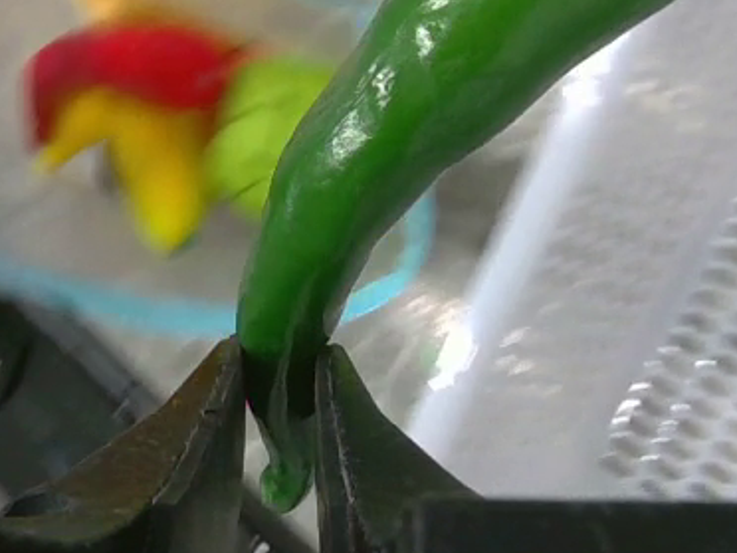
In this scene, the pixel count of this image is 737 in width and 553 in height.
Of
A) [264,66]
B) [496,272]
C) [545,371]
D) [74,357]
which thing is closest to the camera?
[496,272]

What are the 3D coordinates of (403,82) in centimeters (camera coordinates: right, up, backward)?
(0.5, 2.6, -10.5)

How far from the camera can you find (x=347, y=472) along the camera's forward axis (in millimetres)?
84

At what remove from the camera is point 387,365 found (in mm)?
380

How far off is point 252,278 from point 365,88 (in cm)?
4.0

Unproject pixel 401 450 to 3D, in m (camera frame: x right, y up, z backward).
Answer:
(0.004, -0.020, -0.091)

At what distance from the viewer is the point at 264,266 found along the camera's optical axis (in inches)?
5.00

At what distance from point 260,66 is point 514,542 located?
257 mm

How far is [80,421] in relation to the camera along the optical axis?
1.573 feet

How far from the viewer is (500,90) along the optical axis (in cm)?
10.4

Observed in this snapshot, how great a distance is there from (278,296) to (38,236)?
16.80 inches

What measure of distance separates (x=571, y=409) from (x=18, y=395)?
0.36m

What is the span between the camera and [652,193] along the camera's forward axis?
321 mm

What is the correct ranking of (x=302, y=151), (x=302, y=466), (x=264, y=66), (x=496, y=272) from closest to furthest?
(x=302, y=151) < (x=302, y=466) < (x=496, y=272) < (x=264, y=66)

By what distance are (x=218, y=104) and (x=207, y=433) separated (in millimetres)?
196

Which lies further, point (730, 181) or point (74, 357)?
point (74, 357)

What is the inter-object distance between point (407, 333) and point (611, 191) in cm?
11.3

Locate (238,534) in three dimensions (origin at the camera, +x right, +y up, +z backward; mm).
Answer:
(-71, -141, -423)

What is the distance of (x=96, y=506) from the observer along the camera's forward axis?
7.1 centimetres

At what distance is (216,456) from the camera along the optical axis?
0.09 meters

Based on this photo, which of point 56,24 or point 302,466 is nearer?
point 302,466

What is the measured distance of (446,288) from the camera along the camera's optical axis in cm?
36.5

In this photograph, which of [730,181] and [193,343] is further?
[193,343]
